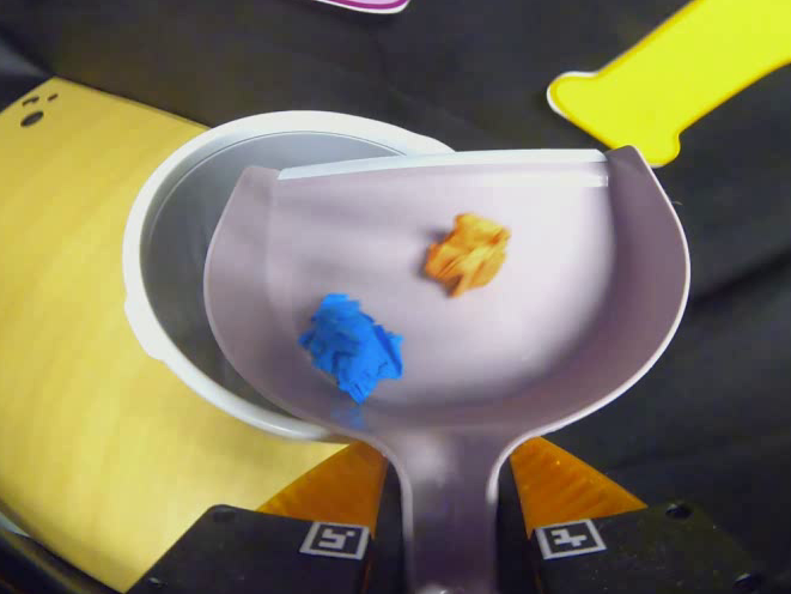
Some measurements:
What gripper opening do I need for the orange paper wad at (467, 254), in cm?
3 centimetres

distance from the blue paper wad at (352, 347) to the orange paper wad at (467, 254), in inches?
3 inches

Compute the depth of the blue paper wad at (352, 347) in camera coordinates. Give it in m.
0.16 metres

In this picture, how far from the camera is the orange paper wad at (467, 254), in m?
0.17 metres

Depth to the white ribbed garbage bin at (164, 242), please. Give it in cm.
18 centimetres

